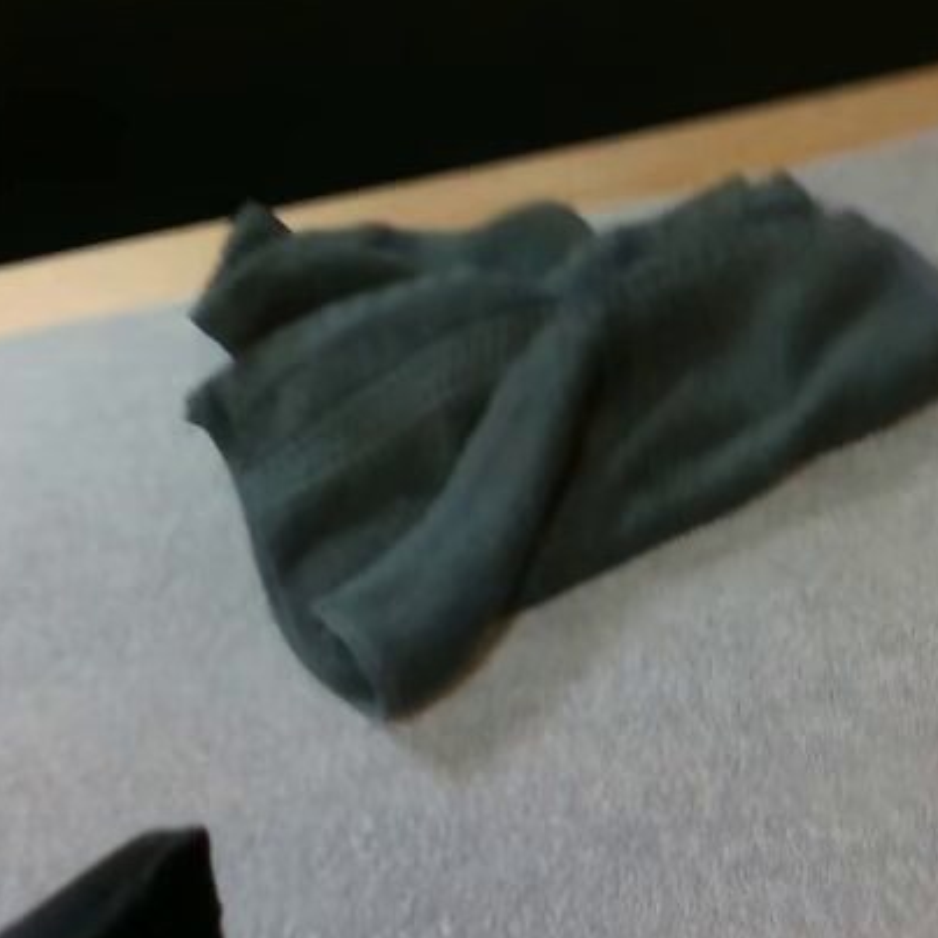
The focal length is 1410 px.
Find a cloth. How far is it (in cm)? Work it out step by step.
Pixel: (457, 422)
Edge pixels: (244, 510), (792, 184)
Apparent size = sqrt((792 - 244)^2 + (510 - 184)^2) = 638 px
Real size: about 21.1 cm
Depth = focal length * real size / apparent size = 1410 * 21.1 / 638 = 46.6 cm
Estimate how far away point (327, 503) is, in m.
0.46
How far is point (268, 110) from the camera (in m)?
0.73
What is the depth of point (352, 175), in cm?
69.1
